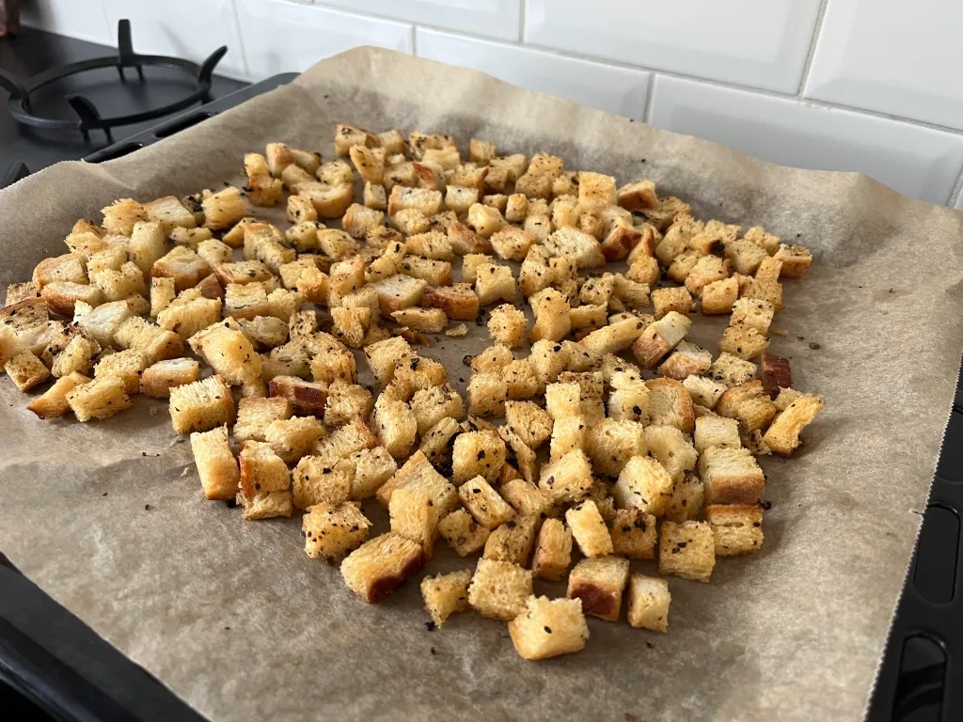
Find the true width of the crouton at (382,565). That'd be about 1.6 centimeters.
For this image, determine the depth of the crouton at (382,565). Roughly 30.2 centimeters from the viewpoint.
